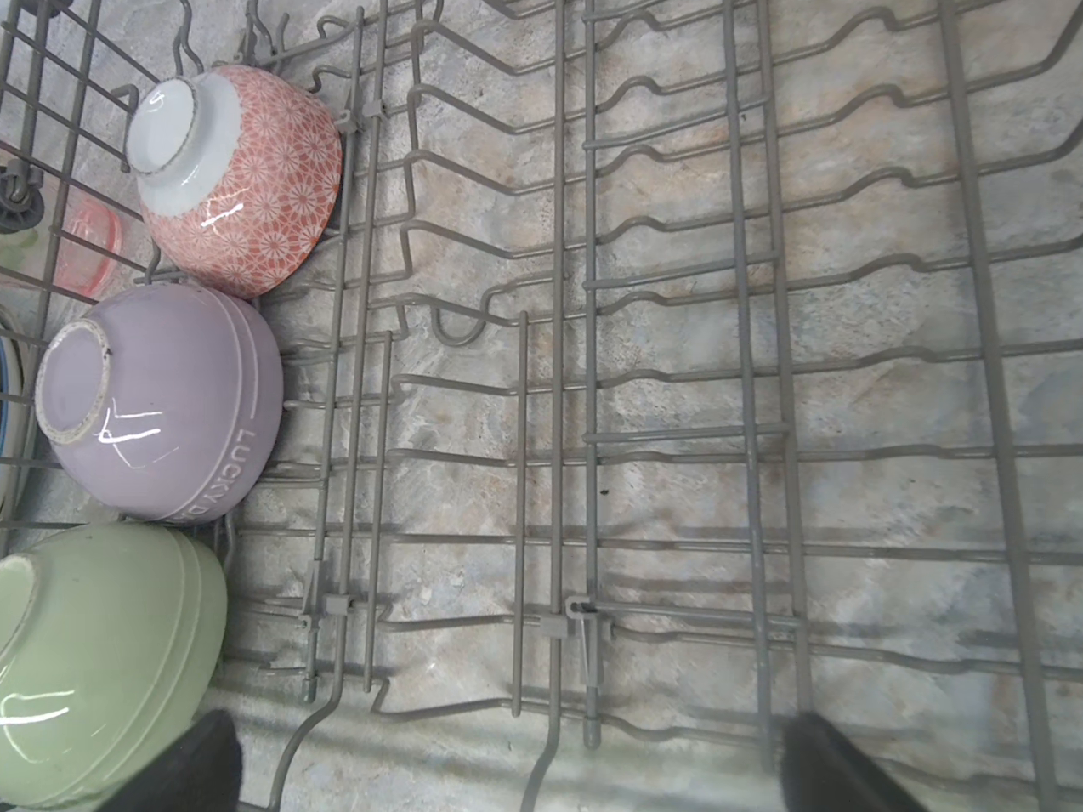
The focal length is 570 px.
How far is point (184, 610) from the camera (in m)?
0.245
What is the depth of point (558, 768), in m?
0.214
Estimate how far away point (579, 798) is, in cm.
20.9
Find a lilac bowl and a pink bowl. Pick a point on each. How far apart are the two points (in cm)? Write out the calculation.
Lilac bowl: pixel (161, 377), depth ~ 24.3 cm
Pink bowl: pixel (229, 143), depth ~ 26.4 cm
Gap in the image plane ~ 10.4 cm
Depth gap = 26.4 - 24.3 = 2.1 cm
Distance = sqrt(gap in the image plane**2 + depth gap**2) = sqrt(10.4**2 + 2.1**2) = 10.6 cm
